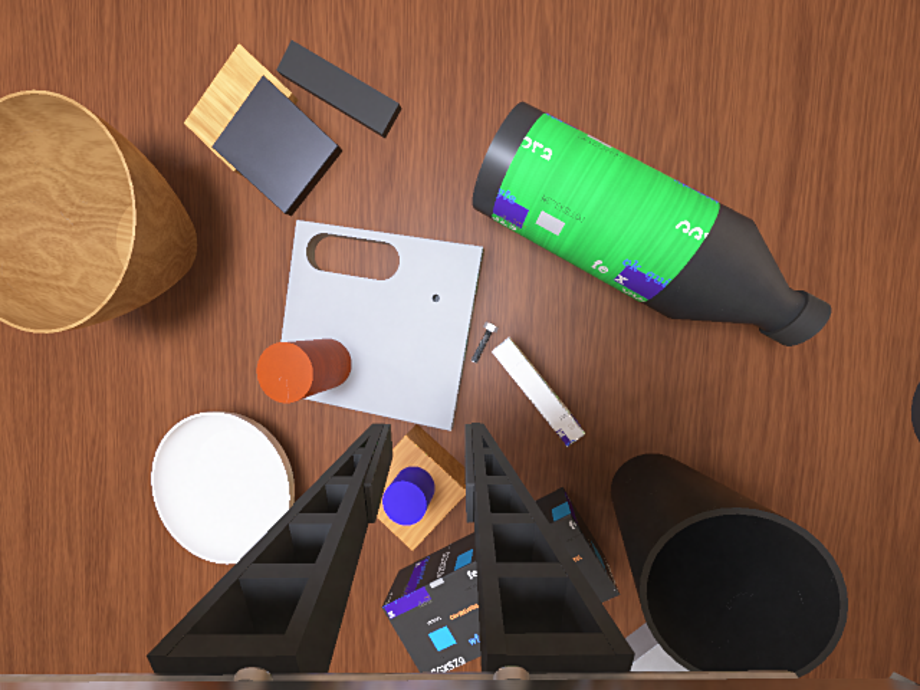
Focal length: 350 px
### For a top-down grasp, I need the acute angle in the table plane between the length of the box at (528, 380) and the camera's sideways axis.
51°

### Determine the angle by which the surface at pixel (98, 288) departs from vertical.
32°

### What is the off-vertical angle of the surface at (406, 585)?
0°

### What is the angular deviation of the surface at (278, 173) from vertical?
81°

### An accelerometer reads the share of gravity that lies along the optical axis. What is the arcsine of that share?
81°

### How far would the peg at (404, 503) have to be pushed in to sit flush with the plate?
2.4 centimetres

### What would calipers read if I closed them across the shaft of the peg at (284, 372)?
3.9 centimetres

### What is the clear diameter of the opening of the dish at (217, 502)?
12.1 centimetres

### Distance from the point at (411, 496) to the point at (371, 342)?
11.3 centimetres

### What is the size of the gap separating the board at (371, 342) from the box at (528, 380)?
2.1 centimetres

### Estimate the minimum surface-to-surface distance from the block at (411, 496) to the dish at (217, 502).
5.6 centimetres

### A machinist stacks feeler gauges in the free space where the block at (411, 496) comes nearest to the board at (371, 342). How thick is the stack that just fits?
0.4 centimetres

